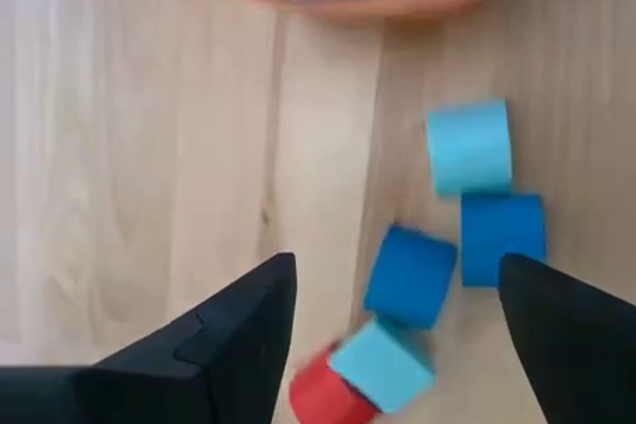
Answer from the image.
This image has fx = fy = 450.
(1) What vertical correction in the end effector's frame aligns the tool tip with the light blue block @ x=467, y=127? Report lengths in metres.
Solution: It's 0.022 metres up in the gripper's frame.
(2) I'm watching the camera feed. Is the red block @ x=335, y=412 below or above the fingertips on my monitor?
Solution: The red block @ x=335, y=412 appears below the fingertips in the shot.
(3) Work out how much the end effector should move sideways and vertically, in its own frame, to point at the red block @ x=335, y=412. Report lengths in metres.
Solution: It's 0.017 metres left and 0.096 metres down in the gripper's frame.
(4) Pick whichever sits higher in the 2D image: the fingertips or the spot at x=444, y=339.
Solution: In the 2D image, the fingertips appear higher than the spot at x=444, y=339.
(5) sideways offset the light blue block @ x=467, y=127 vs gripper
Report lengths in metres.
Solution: Probably 0.034 metres right.
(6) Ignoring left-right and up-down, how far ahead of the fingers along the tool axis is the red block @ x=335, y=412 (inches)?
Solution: 2.1 inches or so.
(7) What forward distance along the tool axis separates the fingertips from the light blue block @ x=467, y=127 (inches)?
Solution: 3.0 inches forward.
